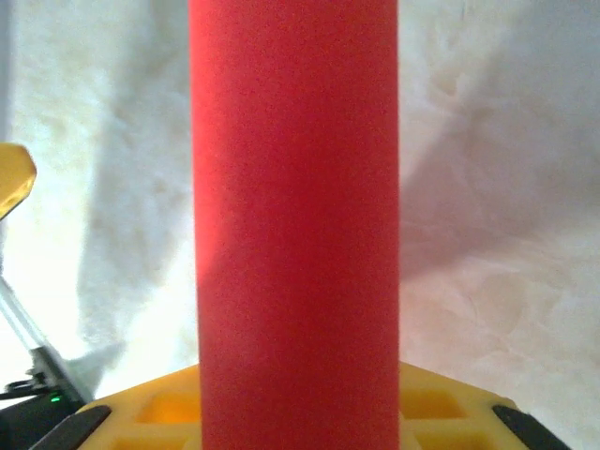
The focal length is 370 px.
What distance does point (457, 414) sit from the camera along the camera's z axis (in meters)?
0.065

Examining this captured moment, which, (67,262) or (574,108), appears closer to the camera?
(574,108)

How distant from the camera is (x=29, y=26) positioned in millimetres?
433

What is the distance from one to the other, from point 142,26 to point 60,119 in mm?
177

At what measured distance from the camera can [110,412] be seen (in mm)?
62

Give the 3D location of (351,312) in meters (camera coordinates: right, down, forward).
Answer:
(0.007, 0.012, 0.051)

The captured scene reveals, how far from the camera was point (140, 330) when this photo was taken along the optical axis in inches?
13.11

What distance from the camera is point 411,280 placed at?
17.9 cm

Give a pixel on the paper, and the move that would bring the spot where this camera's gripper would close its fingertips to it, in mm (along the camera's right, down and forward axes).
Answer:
(296, 235), offset (-1, -34, -44)

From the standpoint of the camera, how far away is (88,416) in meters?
0.061

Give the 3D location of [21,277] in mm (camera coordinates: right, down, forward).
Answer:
(-393, 69, 514)

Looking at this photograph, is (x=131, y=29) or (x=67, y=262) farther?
(x=67, y=262)

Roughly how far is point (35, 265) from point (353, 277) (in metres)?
0.558

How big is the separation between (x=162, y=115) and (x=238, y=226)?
0.273 metres

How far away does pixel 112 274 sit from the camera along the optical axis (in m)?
0.355

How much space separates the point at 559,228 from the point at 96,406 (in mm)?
161

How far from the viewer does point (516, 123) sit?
14.8 centimetres

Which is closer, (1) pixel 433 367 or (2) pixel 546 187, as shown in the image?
(2) pixel 546 187
